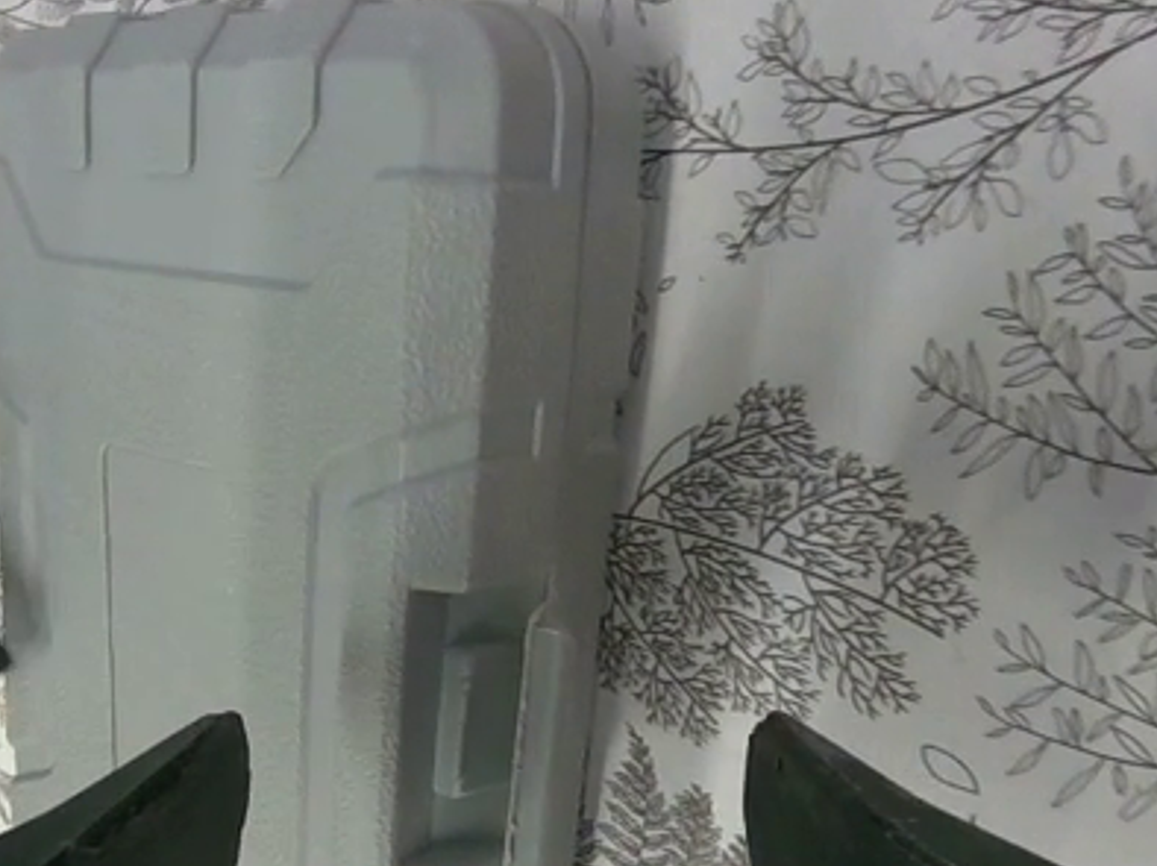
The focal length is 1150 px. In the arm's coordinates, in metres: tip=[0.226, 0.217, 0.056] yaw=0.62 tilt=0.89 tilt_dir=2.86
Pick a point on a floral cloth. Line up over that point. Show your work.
Floral cloth: pixel (1026, 421)
Going straight down, the gripper lands at: (687, 654)
Offset right in the image ≈ 0.049 m
Offset up in the image ≈ 0.040 m
Image right, in the arm's axes = (cos(yaw), sin(yaw)) = (cos(0.62), sin(0.62)) = (0.814, 0.581)
Image up, in the arm's axes = (-sin(yaw), cos(yaw)) = (-0.581, 0.814)
Move = offset right × image right + offset up × image up = 0.049 × (0.814, 0.581) + 0.040 × (-0.581, 0.814) = (0.017, 0.061) m
Goal = tip + move = (0.226, 0.217) + (0.017, 0.061) = (0.243, 0.278) m
Length of the move = √(0.017² + 0.061²) = 0.063 m
Lined up already (within 0.02 m)? 0.063 ≥ 0.02, so no
